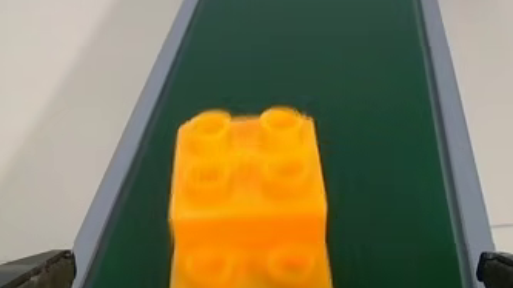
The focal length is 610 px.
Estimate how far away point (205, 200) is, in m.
0.114
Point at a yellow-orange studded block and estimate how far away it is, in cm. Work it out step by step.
Pixel: (250, 224)
Opposite edges: (170, 228), (325, 222)
Apparent size = √((325 - 170)² + (228 - 222)²) = 155 px
Physical size ≈ 2.9 cm
Distance = focal length · physical size / apparent size = 610 · 2.9 / 155 = 11.4 cm
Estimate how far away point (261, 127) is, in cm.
12.3
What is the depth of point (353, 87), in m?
0.179
